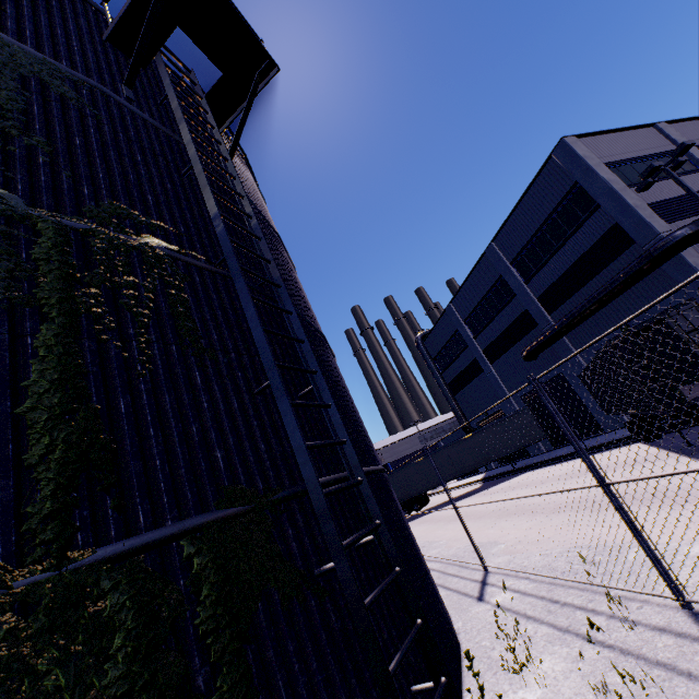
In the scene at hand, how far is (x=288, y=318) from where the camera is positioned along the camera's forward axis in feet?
17.0

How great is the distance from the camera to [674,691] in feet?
10.4

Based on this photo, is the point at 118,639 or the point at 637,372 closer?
the point at 118,639

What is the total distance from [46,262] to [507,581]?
9.10 m

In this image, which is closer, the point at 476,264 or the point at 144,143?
the point at 144,143

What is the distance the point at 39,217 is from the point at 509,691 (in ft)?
23.5

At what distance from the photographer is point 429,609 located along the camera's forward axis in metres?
4.97

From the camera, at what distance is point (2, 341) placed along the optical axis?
258 cm

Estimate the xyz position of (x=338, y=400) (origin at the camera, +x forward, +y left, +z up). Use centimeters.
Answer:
(613, 20, -89)

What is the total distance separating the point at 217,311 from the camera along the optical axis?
14.4 ft

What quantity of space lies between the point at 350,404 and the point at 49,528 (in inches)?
200

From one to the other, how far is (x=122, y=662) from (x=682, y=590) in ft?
18.9

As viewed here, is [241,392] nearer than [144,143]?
Yes

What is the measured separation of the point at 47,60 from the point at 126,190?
88.7 inches

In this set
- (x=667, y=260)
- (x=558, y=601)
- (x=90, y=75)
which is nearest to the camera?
(x=90, y=75)

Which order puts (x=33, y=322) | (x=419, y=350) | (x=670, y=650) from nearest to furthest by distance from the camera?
(x=33, y=322) → (x=670, y=650) → (x=419, y=350)

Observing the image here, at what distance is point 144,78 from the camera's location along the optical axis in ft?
21.2

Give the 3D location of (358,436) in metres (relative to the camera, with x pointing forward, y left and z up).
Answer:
(6.24, -0.17, -1.55)

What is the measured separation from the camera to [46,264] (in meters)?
3.02

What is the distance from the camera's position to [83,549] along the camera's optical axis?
7.36ft

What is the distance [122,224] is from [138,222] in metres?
0.18

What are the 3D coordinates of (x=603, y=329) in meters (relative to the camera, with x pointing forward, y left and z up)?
(20.70, -15.04, 1.20)

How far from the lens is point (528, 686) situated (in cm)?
407
